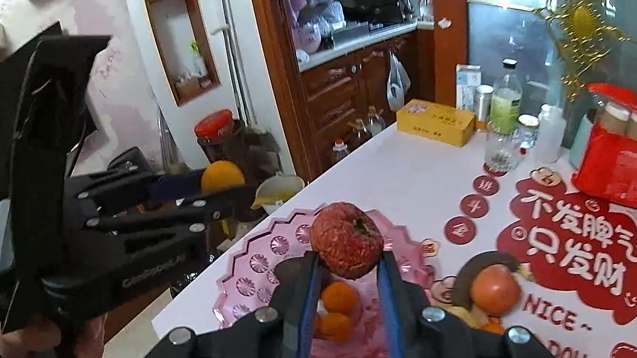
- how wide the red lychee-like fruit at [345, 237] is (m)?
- 0.026 metres.
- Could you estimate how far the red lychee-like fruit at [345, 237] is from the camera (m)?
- 0.111 metres.
